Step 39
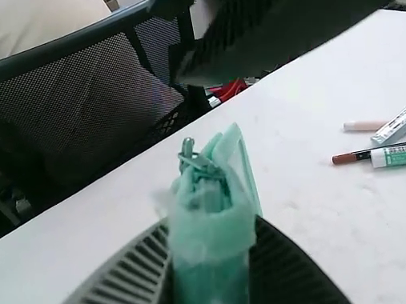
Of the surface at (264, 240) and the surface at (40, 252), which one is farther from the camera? the surface at (40, 252)
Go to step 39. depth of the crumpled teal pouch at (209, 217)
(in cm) 10.9 centimetres
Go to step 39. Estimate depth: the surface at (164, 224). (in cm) 12.2 centimetres
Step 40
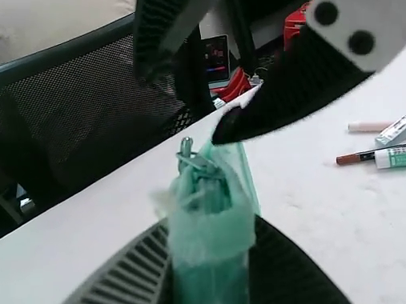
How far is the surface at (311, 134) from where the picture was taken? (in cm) 46.5 centimetres
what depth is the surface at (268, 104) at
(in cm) 12.2 centimetres
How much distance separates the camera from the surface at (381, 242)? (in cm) 31.1 centimetres
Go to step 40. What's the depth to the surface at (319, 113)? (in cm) 49.9 centimetres
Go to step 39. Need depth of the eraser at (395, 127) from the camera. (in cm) 39.0 centimetres
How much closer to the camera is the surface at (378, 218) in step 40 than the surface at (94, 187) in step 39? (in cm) 21.0 centimetres
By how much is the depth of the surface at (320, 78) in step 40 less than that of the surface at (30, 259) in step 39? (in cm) 35.5 centimetres
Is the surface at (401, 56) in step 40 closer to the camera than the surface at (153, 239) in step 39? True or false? false
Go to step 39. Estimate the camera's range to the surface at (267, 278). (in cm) 9.7 centimetres
